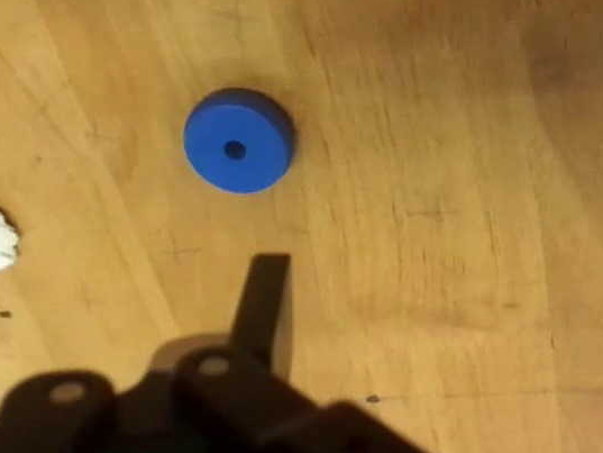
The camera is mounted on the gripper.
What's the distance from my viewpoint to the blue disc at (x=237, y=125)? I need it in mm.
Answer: Close to 274 millimetres.
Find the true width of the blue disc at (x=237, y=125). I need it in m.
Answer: 0.037 metres or so.
